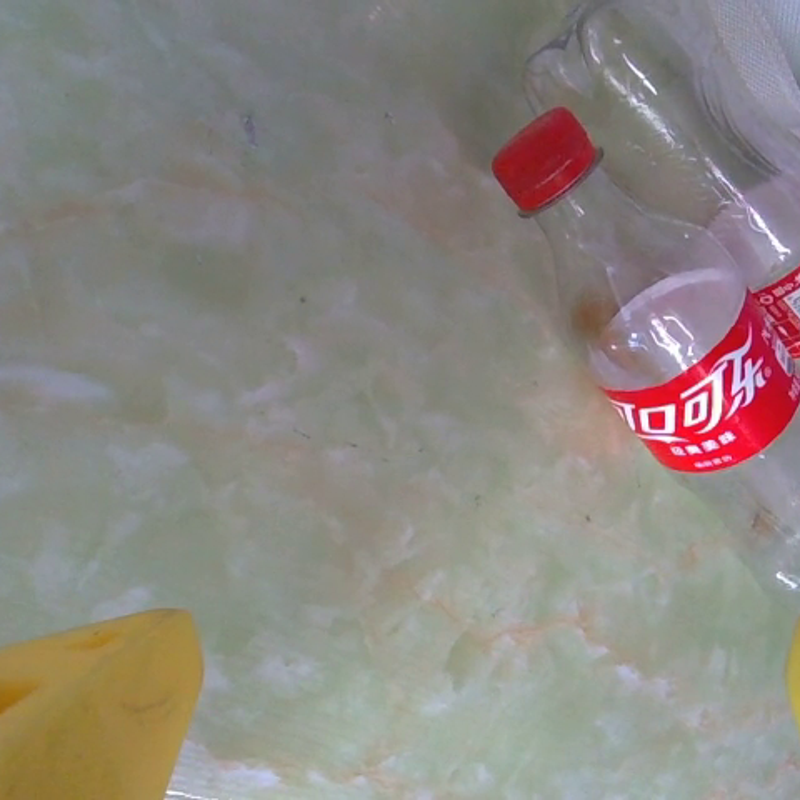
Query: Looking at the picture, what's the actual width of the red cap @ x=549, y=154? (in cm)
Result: 3 centimetres
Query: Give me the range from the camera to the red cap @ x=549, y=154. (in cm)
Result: 19 centimetres
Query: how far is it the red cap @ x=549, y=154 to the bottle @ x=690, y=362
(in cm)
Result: 8 centimetres
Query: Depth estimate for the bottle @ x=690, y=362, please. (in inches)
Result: 8 inches
